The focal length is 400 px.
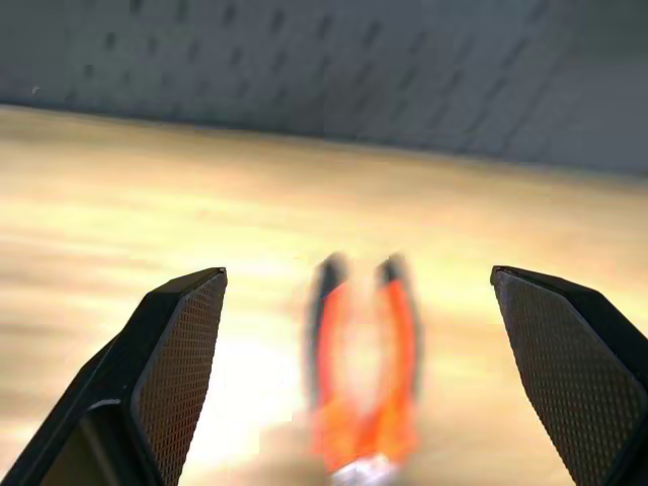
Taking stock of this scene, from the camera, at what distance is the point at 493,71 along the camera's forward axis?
247 mm

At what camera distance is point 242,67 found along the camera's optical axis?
0.26 metres

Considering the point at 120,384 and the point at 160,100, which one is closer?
the point at 120,384

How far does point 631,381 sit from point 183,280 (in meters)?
0.08

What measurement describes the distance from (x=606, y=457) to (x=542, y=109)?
0.853 feet

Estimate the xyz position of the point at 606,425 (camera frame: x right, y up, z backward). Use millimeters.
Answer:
(46, -29, -64)

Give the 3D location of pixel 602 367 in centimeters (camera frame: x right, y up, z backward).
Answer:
(4.6, -2.0, -6.4)

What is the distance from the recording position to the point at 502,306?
0.10 m

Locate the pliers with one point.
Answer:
[401,349]

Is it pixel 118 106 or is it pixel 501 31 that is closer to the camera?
pixel 501 31

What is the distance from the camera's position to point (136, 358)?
0.06m

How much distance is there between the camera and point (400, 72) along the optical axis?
25.4cm

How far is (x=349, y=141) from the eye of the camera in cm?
30.9

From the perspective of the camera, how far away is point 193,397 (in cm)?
7.9

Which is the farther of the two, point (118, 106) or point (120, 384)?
point (118, 106)

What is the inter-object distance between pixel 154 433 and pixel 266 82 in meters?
0.25

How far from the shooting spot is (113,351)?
64 millimetres

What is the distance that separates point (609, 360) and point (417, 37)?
21.9 cm
